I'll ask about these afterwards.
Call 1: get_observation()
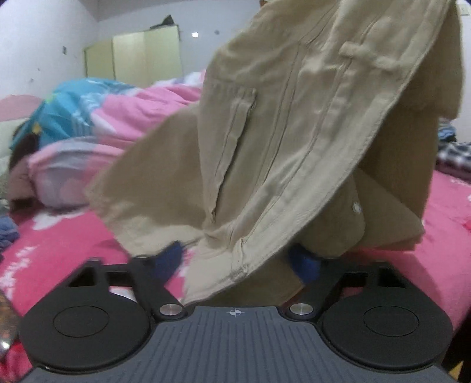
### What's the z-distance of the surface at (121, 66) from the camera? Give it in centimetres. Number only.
175.4

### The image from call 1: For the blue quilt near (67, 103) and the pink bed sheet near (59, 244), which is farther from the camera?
blue quilt

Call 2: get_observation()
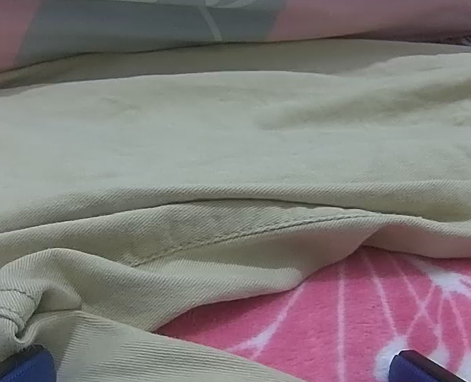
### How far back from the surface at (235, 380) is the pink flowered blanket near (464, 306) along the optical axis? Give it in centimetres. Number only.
2.4

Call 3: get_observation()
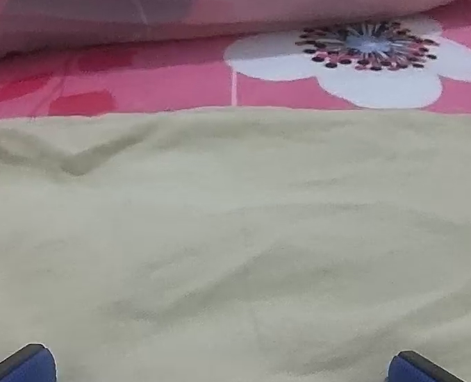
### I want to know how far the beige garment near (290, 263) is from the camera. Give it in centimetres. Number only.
18.7

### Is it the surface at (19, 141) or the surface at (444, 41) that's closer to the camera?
surface at (19, 141)

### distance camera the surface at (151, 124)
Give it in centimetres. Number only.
24.8

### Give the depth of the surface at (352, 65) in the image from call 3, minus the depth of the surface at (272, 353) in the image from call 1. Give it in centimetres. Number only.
37.4

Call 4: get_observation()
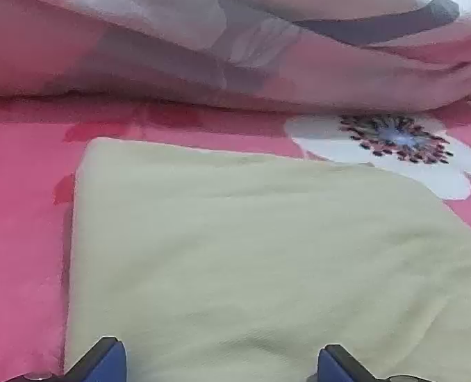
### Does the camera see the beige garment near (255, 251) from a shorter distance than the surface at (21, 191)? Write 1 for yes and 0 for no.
1

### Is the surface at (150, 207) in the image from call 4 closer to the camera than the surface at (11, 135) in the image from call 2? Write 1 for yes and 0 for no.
1

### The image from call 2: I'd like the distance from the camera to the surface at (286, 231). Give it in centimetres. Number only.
16.7

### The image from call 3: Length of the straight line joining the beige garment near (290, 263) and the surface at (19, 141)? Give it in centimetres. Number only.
13.5

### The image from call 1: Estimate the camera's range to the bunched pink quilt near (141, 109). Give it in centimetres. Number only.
43.8

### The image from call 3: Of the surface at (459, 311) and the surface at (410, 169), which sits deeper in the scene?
surface at (410, 169)

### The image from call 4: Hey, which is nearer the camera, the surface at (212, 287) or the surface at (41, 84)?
surface at (212, 287)

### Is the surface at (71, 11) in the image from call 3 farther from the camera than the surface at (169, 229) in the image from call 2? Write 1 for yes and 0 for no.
1

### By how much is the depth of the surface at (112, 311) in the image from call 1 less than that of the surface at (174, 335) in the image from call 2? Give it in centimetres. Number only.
10.0

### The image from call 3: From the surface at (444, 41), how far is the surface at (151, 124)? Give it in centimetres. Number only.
36.2

